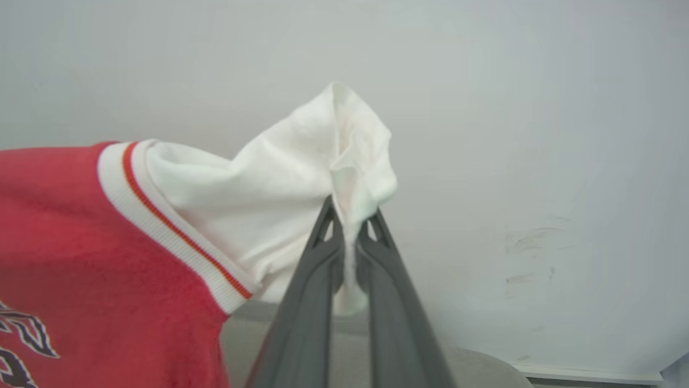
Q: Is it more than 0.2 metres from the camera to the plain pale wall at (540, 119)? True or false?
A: true
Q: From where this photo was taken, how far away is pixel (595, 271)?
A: approx. 0.503 metres
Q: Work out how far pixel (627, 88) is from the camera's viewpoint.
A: approx. 0.367 metres
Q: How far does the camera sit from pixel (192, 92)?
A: approx. 0.380 metres
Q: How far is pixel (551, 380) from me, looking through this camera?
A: approx. 0.628 metres
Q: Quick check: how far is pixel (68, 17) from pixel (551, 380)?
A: approx. 1.009 metres
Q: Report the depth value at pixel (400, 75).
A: approx. 0.368 metres
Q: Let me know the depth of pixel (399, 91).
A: approx. 0.379 metres
